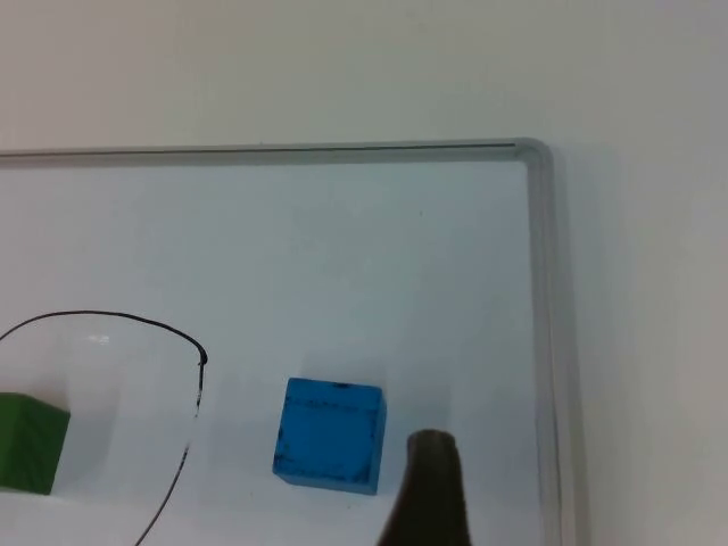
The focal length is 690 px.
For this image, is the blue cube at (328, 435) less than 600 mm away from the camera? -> yes
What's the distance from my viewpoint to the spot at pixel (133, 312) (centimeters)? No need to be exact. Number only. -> 45
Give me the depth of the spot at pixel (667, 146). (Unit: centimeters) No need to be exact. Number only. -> 46
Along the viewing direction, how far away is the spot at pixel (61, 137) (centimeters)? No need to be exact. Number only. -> 52
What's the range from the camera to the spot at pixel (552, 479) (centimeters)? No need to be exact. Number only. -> 38
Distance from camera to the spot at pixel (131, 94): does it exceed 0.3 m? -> yes
